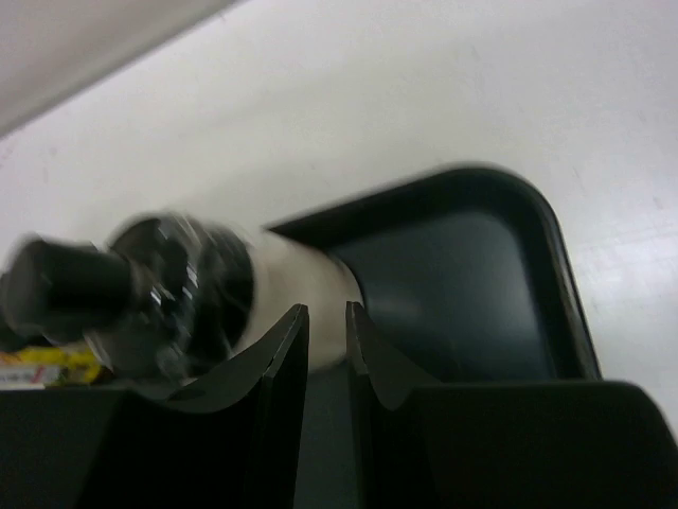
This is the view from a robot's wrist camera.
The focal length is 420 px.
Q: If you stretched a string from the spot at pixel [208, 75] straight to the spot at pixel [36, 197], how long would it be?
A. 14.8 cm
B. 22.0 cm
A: B
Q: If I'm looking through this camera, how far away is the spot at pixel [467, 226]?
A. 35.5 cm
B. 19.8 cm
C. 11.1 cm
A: B
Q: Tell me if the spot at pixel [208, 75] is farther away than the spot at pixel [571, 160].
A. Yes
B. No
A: A
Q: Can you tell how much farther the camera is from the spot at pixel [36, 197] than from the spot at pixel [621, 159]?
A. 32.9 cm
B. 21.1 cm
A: B
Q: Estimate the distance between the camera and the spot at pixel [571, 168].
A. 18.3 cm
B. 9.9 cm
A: A
